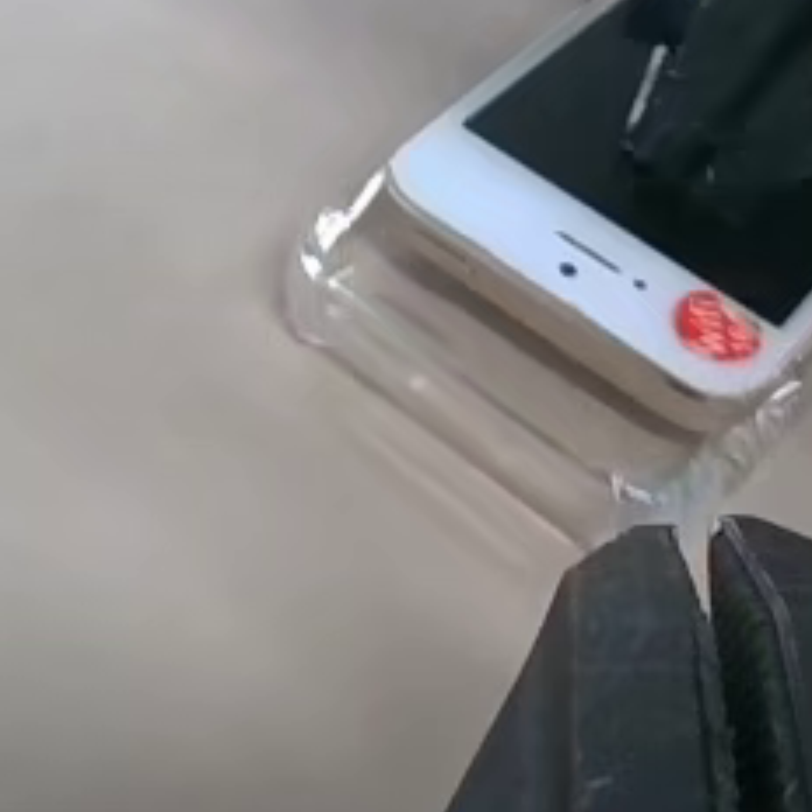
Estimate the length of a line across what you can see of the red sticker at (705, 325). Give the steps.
Real size ≈ 1.1 cm
Edges: (677, 301), (747, 360)
Size in pixels = √((747 − 677)² + (360 − 301)²) = 92 px
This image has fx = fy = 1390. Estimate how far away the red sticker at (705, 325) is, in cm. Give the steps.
Depth = focal length × real size ÷ size in pixels = 1390 × 1.1 ÷ 92 = 16.6 cm
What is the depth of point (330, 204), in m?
0.17
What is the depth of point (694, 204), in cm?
17.2
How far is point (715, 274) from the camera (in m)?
0.17
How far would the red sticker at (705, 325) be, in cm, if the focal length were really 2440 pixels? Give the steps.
Depth = focal length × real size ÷ size in pixels = 2440 × 1.1 ÷ 92 = 29.2 cm
